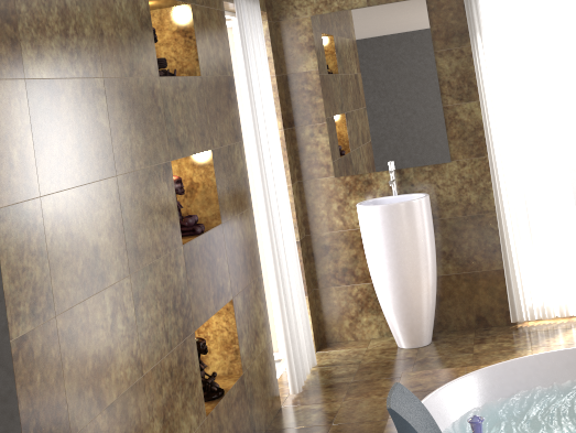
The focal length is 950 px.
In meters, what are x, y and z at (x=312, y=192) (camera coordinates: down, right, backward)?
(-0.17, 0.16, -6.37)

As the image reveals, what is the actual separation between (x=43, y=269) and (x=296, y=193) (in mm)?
3510

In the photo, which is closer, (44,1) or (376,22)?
(44,1)

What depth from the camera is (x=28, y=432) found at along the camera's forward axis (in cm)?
275

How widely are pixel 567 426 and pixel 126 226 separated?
6.77ft

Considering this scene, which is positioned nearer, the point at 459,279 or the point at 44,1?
the point at 44,1

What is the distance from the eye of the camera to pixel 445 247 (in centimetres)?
624

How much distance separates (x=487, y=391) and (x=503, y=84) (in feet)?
7.06

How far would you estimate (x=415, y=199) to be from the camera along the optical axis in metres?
5.85

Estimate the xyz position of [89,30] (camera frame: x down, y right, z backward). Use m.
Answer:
(-0.66, -0.71, -3.35)

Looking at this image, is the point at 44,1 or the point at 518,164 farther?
the point at 518,164

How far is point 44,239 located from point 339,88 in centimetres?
359

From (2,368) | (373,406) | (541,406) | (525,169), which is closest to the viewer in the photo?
(2,368)

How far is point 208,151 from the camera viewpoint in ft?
15.1

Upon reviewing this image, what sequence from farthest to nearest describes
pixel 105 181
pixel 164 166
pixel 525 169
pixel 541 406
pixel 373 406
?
pixel 525 169, pixel 373 406, pixel 541 406, pixel 164 166, pixel 105 181

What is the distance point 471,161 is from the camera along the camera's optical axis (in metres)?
6.12

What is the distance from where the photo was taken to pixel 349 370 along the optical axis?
5.81 m

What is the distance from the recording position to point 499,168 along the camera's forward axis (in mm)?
6079

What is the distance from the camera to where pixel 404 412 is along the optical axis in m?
4.08

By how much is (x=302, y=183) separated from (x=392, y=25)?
1.20 m

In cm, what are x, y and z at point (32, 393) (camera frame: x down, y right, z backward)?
(48, -71, -279)

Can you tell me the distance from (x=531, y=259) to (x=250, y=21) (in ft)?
7.60

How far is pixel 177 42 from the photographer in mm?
4568
